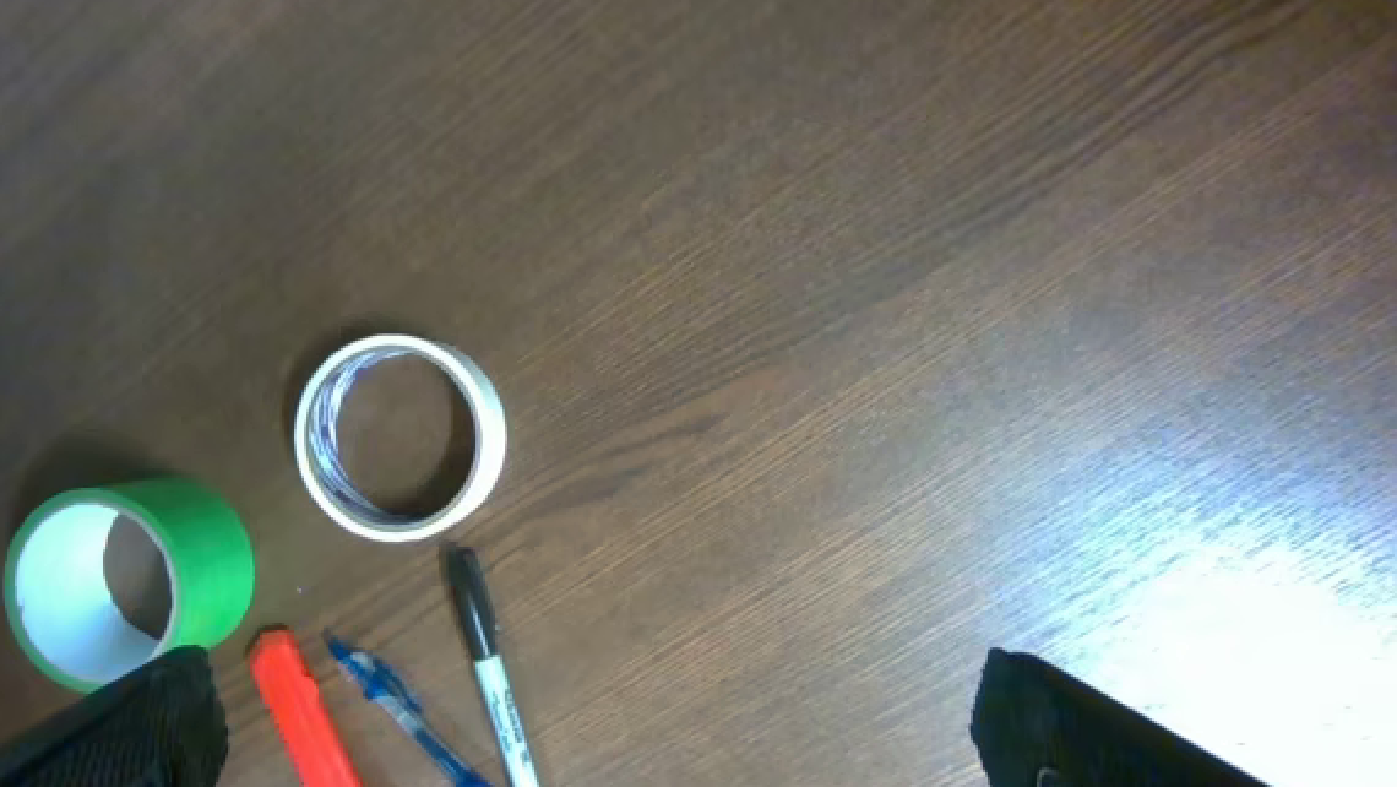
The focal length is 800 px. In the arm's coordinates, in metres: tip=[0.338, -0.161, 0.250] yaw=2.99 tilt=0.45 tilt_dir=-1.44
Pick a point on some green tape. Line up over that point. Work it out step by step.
Green tape: at (77, 633)
Going straight down, the gripper lands at: (687, 475)
Gap right in the picture ≈ -0.280 m
Gap up in the picture ≈ -0.076 m
Picture right, in the arm's axes = (cos(yaw), sin(yaw)) = (cos(2.99), sin(2.99)) = (-0.989, 0.151)
Picture up, in the arm's axes = (-sin(yaw), cos(yaw)) = (-0.151, -0.989)
Move = gap right × picture right + gap up × picture up = -0.280 × (-0.989, 0.151) + (-0.076) × (-0.151, -0.989) = (0.288, 0.033) m
New position = tip + move = (0.338, -0.161) + (0.288, 0.033) = (0.626, -0.128) m
Distance to move = √(0.288² + 0.033²) = 0.290 m
Lined up to begin with (within 0.02 m)? 0.290 ≥ 0.02, so no
